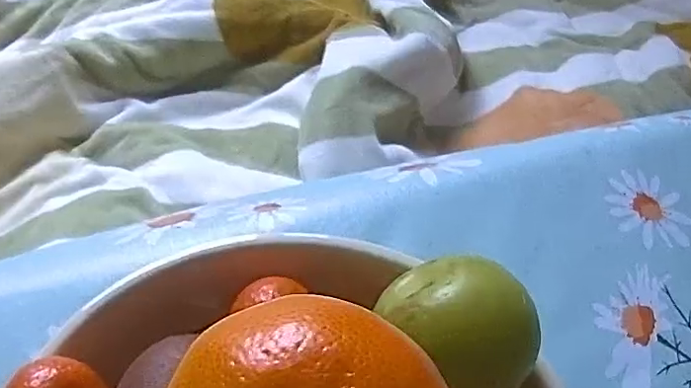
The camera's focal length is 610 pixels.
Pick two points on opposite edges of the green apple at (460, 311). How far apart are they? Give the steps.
True size ≈ 4.9 cm
Opposite edges: (419, 265), (523, 382)
Apparent size = √((523 - 419)² + (382 - 265)²) = 157 px
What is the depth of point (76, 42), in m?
0.57
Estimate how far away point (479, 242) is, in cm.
27.4
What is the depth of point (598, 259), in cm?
27.1
